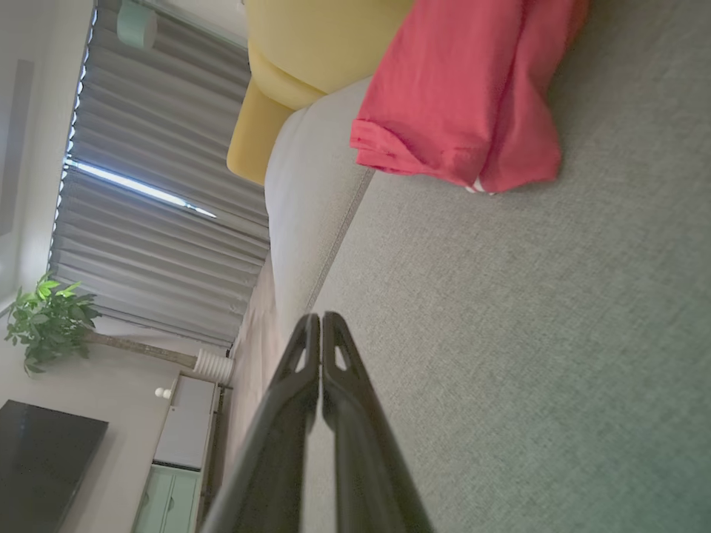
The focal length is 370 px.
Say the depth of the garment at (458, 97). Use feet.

0.6

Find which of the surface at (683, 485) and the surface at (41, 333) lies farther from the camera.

surface at (41, 333)

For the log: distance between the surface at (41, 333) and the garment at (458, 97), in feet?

12.0

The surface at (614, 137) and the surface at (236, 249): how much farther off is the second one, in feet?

11.8

